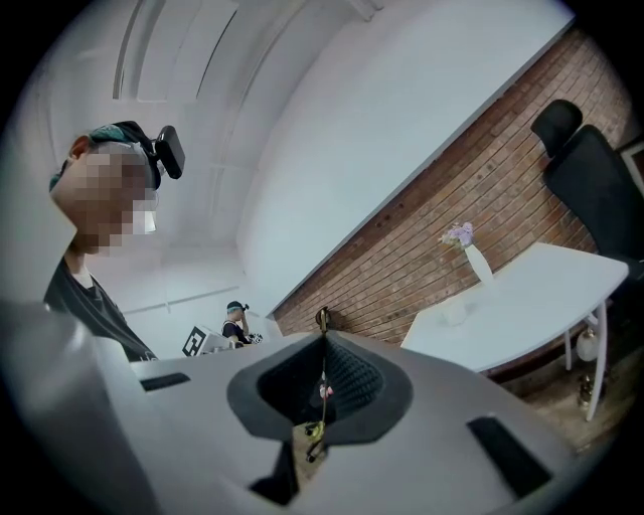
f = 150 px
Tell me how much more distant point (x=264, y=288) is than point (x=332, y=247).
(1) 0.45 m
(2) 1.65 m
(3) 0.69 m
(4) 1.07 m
(4)
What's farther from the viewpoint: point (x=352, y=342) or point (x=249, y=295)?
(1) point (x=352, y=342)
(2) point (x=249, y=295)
(2)
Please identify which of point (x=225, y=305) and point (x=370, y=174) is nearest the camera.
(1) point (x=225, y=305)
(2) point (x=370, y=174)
(2)
